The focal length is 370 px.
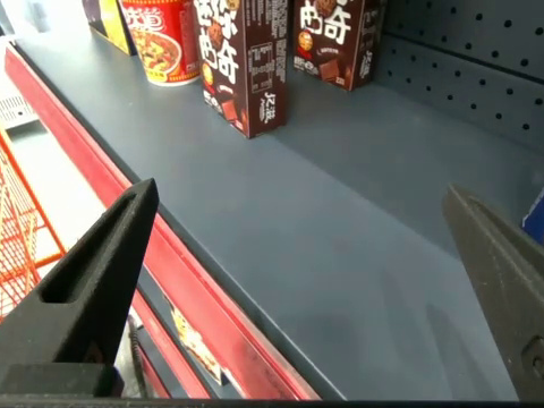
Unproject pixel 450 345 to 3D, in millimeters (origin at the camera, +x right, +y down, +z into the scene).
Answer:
(104, 82, 212)

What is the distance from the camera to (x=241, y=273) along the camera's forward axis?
0.25 metres

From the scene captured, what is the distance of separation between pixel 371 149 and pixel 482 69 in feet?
0.47

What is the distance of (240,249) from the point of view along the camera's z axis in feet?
0.88

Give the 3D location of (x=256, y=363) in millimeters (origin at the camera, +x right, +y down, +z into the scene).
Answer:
(-9, 99, 229)

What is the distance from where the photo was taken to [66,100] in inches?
16.68

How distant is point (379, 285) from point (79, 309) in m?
0.20

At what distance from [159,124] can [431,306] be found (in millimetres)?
301

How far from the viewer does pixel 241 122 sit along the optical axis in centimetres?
36.0

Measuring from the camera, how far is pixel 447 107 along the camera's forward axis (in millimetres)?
405

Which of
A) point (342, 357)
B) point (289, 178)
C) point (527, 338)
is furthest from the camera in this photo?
point (289, 178)

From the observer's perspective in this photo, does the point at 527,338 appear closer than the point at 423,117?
Yes

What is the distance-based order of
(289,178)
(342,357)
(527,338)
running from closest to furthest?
1. (527,338)
2. (342,357)
3. (289,178)

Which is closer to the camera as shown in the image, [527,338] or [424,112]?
[527,338]

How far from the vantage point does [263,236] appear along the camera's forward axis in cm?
27.5

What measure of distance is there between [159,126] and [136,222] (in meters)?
0.30

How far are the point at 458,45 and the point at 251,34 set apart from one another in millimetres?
217

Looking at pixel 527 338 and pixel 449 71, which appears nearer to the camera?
pixel 527 338

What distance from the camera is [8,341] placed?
0.221 ft

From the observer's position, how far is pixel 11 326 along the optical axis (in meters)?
0.07

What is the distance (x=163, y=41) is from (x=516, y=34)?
350mm

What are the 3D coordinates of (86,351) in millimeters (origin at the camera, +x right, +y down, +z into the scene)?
(-38, 30, 75)

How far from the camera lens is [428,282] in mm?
242
